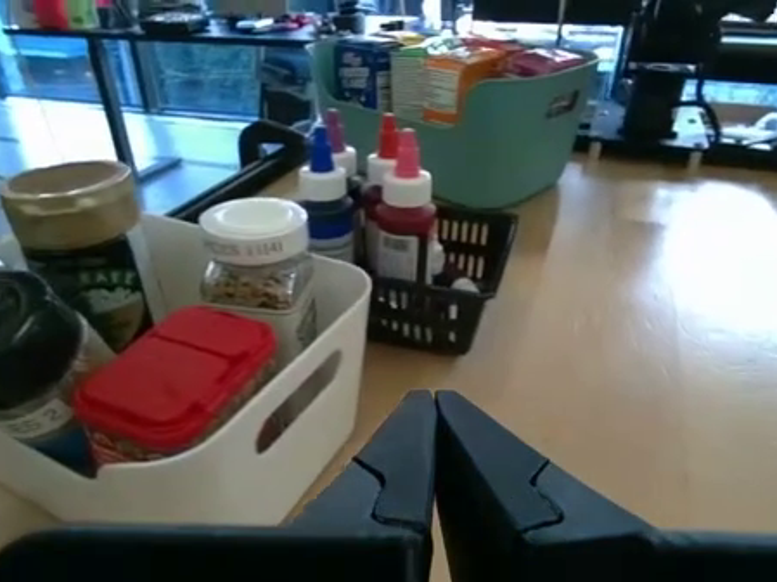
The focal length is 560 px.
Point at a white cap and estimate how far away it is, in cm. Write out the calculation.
Location: (255, 227)
Endpoints: (204, 237), (306, 226)
Size in pixels = sqrt((306 - 204)^2 + (237 - 226)^2) = 103 px
Actual size ≈ 4.1 cm
Distance from the camera = focal length * actual size / size in pixels = 560 * 4.1 / 103 = 22.3 cm
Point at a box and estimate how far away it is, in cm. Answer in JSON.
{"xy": [362, 52], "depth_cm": 57.4}
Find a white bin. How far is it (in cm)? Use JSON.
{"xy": [224, 484], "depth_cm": 19.0}
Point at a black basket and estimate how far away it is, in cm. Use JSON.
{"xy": [424, 317], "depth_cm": 32.7}
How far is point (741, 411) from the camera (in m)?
0.29
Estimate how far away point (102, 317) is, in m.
0.28
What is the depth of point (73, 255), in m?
0.26
